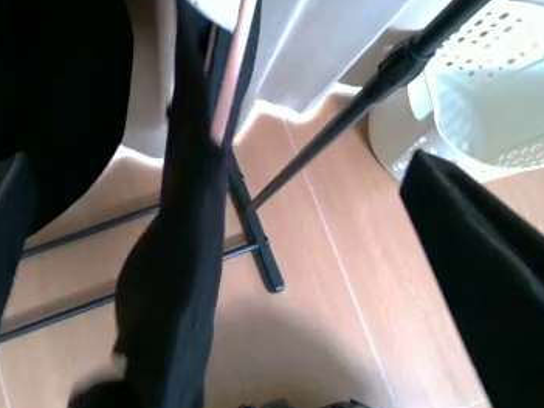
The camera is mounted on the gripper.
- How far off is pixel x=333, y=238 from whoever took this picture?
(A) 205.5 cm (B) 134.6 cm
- B
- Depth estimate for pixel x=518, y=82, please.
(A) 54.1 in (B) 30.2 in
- A
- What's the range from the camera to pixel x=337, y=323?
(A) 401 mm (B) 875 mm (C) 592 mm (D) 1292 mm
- D
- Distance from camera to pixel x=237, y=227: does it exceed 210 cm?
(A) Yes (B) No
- B
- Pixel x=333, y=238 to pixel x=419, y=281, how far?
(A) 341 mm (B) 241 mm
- B
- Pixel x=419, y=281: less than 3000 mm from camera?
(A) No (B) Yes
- B
